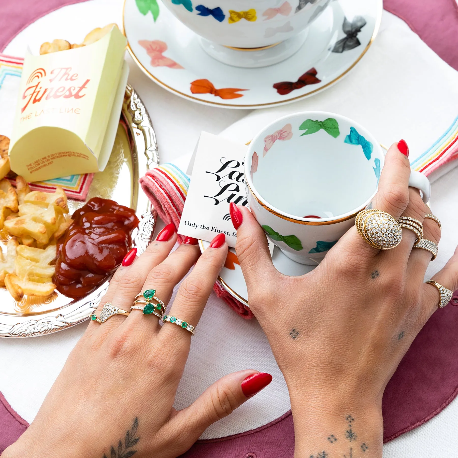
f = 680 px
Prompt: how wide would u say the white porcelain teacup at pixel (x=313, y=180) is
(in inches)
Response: ~3.5 in

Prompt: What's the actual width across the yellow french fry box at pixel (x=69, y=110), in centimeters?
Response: ~7.5 cm

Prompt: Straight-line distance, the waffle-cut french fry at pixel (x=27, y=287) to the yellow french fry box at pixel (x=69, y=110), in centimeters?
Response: ~12.4 cm

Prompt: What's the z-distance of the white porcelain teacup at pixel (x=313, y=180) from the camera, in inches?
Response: ~18.0 in

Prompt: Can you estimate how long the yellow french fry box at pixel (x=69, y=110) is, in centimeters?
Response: ~12.4 cm

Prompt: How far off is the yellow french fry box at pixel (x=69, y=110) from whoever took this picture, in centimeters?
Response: ~47.0 cm

